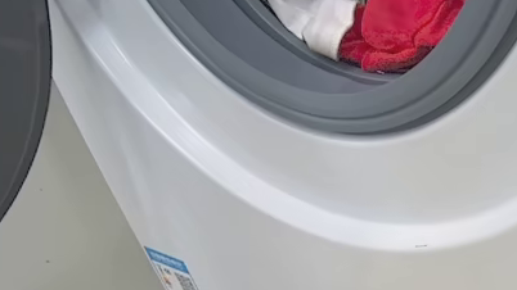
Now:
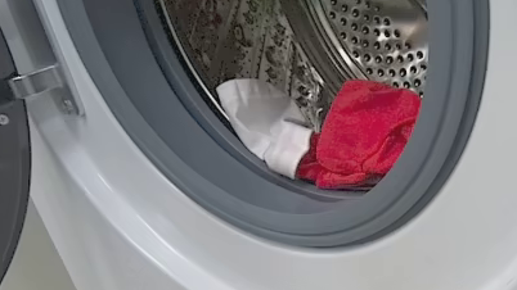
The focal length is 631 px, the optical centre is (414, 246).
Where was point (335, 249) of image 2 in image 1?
[380, 135]
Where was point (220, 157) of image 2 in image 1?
[255, 35]
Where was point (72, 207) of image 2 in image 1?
[98, 95]
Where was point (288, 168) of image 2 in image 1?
[329, 47]
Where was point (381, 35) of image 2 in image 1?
out of view
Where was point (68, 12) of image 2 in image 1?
out of view
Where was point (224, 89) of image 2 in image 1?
out of view
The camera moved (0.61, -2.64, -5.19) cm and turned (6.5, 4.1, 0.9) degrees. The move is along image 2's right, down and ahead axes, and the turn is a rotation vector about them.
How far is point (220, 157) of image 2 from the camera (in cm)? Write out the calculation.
Same point in image 1: (255, 35)
Lens distortion: small
With the camera's turn undone = (255, 35) rotated by (-6.5, -4.1, -0.9) degrees = (209, 111)
Parallax in y = 111 - 157 = -46 px
Pixels from centre = 111 - 246 = -135 px
Depth = (focal length * move down - pixels from centre * move ahead) / parallax = (631 * (-2.64) - (-135) * (-5.19)) / (-46) = (-1665.84 - 700.65) / (-46) = -2366.49 / (-46) = 51.4 cm
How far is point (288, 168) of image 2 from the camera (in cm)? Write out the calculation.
Same point in image 1: (329, 47)
Lens distortion: small
With the camera's turn undone = (329, 47) rotated by (-6.5, -4.1, -0.9) degrees = (283, 123)
Parallax in y = 123 - 168 = -45 px
Pixels from centre = 123 - 246 = -123 px
Depth = (focal length * move down - pixels from centre * move ahead) / parallax = (631 * (-2.64) - (-123) * (-5.19)) / (-45) = (-1665.84 - 638.37) / (-45) = -2304.21 / (-45) = 51.2 cm
